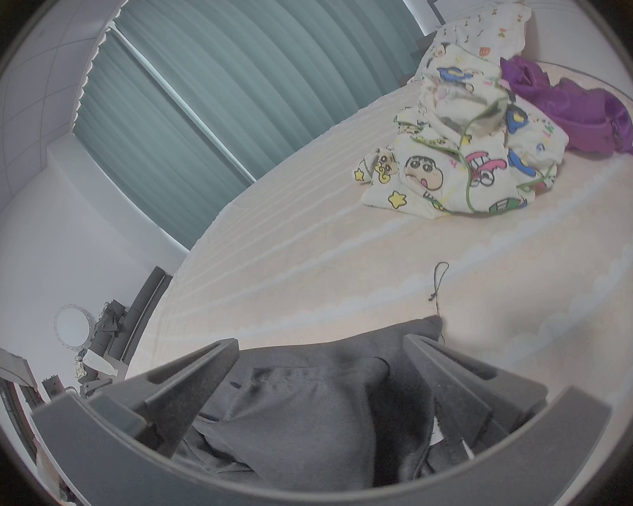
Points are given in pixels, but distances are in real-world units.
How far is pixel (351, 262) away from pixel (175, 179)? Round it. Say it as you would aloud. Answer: Two hundred fourteen centimetres
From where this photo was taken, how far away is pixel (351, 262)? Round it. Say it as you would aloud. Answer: Twenty centimetres
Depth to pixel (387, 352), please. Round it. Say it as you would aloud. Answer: Eleven centimetres
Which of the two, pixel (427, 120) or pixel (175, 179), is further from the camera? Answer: Pixel (175, 179)
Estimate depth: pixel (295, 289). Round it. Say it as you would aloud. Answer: Twenty-two centimetres
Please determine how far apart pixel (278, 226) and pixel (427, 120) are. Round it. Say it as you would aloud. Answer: Thirty-four centimetres
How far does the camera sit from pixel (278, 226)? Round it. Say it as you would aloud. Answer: Thirty-nine centimetres
